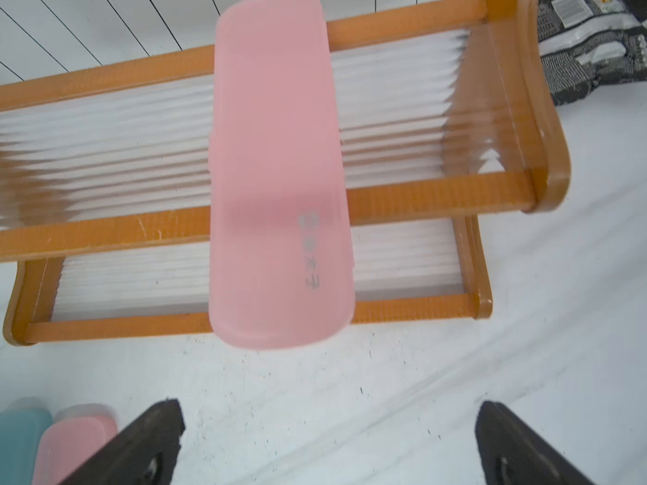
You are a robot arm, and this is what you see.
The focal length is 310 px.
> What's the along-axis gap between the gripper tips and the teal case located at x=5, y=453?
4.9 inches in the pointing direction.
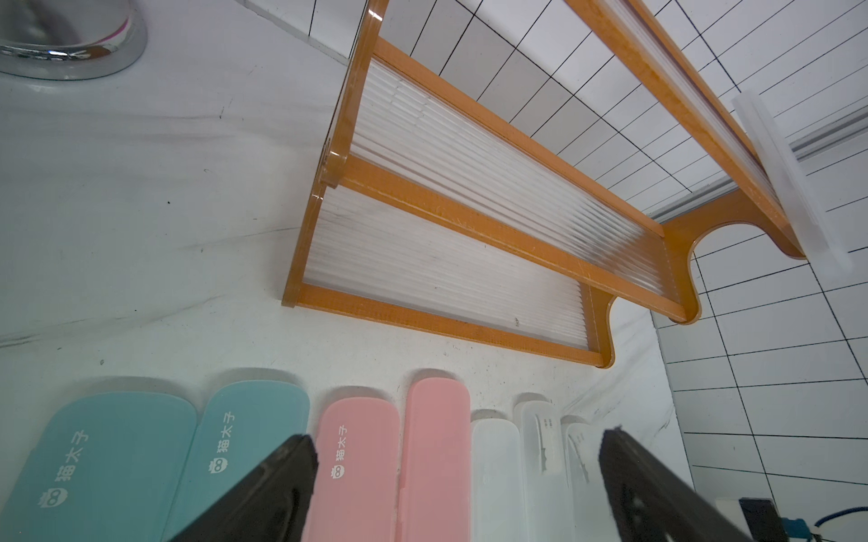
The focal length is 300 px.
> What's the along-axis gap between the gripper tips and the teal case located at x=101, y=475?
2.1 inches in the pointing direction.
